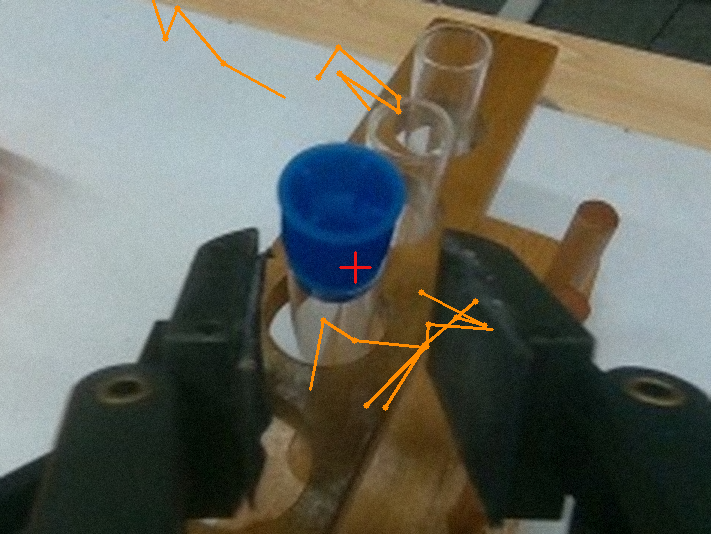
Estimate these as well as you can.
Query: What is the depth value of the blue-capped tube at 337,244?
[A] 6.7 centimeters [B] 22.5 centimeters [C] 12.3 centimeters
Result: [A]
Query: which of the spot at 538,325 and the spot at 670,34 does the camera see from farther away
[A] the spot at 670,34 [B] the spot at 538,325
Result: [A]
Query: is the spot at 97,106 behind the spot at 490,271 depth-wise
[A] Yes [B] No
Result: [A]
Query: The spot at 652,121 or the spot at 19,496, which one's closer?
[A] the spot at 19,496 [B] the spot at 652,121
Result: [A]
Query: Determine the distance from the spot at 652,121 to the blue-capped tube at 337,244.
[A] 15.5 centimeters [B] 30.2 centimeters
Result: [B]
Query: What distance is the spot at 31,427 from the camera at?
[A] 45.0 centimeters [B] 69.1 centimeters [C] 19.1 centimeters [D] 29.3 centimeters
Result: [C]
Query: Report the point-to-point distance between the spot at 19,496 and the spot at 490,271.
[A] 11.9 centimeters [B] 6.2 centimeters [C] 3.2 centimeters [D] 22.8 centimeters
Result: [B]
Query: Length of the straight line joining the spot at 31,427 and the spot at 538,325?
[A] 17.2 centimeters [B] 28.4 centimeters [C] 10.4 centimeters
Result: [A]
